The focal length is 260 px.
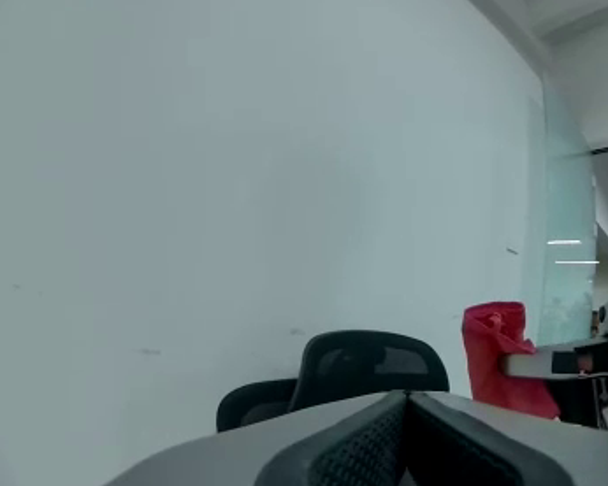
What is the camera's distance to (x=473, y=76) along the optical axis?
2.618 ft

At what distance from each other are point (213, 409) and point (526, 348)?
54.3 centimetres

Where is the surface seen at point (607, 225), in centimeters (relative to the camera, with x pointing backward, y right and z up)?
(-157.8, 308.0, 26.7)

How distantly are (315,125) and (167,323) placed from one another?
0.502 metres

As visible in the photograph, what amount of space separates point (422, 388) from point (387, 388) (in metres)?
0.078

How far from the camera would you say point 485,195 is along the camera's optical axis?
75.1 centimetres

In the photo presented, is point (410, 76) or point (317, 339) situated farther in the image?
point (410, 76)

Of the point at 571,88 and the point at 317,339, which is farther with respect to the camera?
the point at 571,88

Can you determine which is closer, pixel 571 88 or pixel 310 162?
pixel 310 162

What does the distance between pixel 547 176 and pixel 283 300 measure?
128.3 centimetres

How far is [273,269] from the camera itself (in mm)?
548

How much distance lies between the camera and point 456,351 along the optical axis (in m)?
0.656

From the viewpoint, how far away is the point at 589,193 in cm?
97.4

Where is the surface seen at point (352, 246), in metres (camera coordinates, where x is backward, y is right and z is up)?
(-0.599, 0.107, -0.007)

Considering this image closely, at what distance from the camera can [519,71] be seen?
3.046ft

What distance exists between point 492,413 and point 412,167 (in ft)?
2.292

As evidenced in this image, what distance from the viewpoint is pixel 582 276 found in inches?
34.79

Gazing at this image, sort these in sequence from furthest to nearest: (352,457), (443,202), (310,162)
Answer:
(443,202) > (310,162) > (352,457)

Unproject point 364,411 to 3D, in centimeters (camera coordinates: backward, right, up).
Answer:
(-8.5, 1.8, -6.2)

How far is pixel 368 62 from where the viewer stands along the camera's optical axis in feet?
2.154

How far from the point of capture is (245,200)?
546 millimetres

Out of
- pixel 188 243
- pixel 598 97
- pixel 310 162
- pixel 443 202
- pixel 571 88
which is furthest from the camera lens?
pixel 571 88

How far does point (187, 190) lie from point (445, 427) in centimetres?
54.6
